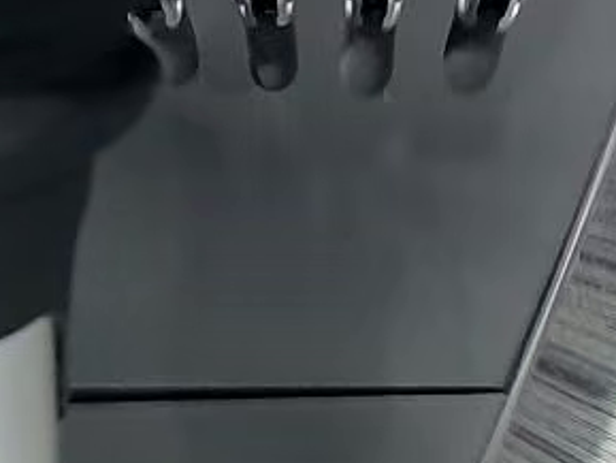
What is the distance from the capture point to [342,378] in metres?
0.29

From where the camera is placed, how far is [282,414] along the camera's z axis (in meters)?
0.27

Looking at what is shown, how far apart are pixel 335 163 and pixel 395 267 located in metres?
0.07

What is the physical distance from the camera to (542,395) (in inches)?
24.29

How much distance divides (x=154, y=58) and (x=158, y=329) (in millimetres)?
151

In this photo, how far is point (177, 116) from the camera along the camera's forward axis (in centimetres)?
20.1

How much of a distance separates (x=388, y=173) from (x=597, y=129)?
18.3cm

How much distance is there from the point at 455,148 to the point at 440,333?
9.6 centimetres

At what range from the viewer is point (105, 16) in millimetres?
68

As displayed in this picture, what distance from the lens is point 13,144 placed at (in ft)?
0.21

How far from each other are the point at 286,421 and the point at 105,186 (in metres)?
0.13

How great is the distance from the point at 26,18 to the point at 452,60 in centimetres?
11.1

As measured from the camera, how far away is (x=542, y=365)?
62.4cm

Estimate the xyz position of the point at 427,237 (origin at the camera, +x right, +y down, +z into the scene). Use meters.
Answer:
(0.055, 0.003, 0.309)

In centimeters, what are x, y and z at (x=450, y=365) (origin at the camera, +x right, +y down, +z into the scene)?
(7.6, 7.1, 35.6)

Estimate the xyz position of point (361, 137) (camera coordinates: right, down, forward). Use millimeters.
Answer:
(21, -36, 260)

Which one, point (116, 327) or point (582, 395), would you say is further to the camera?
point (582, 395)

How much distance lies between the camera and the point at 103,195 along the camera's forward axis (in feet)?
0.62

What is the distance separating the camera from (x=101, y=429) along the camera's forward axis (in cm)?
21.3
